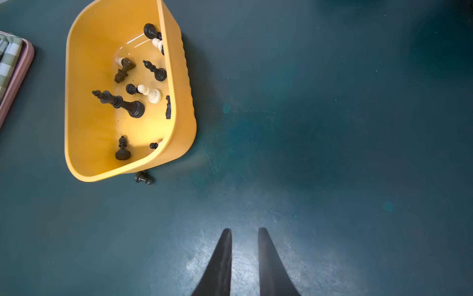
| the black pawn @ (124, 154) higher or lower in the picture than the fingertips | higher |
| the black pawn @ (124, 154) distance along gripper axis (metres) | 0.157 |
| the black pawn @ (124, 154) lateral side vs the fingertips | left |
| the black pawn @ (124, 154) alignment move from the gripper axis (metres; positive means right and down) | -0.177, 0.037 |
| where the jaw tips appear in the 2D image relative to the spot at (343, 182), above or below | below |
